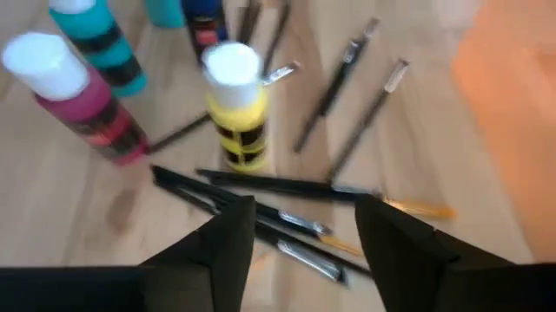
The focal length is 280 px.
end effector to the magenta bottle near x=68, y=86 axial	5.0 centimeters.
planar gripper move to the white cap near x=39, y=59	12.5 centimeters left, 5.2 centimeters up.
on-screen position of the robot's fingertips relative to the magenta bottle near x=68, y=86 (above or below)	Below.
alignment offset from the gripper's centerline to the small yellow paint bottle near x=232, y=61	3.6 centimeters left, 5.1 centimeters up.
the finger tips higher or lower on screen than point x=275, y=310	Higher.
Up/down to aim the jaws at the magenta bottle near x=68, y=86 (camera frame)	Up.
